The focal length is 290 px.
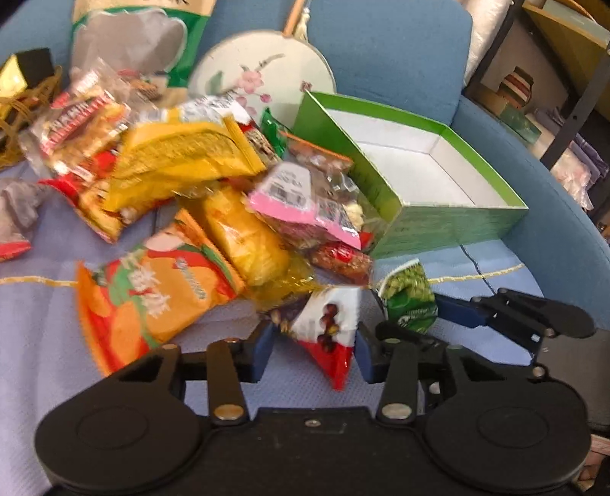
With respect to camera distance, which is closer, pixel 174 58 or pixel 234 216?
pixel 234 216

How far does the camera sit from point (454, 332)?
21.5cm

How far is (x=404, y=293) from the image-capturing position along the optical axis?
17.6cm

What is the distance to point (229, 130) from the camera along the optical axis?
0.607 feet

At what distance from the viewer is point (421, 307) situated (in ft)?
0.58

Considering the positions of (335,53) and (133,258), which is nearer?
(133,258)

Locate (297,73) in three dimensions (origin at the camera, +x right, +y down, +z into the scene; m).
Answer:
(-0.019, -0.241, 0.305)

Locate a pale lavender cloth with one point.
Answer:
(38, 324)

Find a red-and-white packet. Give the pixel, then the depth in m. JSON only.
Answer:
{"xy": [328, 328], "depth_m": 0.137}

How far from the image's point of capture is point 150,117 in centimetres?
16.0

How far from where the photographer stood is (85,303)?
0.12 meters

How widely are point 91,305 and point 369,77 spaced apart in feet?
1.38

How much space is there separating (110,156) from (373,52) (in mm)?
361

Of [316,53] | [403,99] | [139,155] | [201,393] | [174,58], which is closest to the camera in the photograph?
[201,393]

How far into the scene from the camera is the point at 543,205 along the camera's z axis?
0.988ft

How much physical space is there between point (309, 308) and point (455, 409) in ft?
0.31

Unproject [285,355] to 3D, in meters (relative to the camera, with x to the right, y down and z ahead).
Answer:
(-0.016, 0.055, 0.160)

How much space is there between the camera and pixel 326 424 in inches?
2.23

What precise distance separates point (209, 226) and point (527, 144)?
733mm
